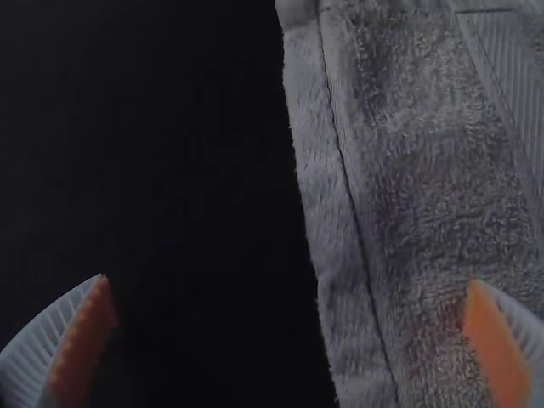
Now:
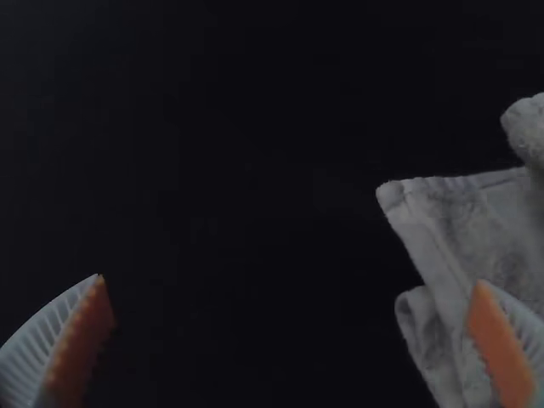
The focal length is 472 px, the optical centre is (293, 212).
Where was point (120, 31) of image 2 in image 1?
[31, 208]
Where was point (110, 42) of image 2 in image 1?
[19, 240]
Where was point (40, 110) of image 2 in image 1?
out of view
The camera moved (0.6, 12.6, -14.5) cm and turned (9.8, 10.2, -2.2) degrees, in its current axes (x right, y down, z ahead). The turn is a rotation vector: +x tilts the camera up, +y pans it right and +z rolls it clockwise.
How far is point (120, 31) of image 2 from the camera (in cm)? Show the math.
Match in image 1: (31, 208)
Lens distortion: too large to triangulate
Depth ≈ 25.0 cm
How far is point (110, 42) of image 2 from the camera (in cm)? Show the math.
Match in image 1: (19, 240)
Lens distortion: too large to triangulate
Depth ≈ 24.5 cm
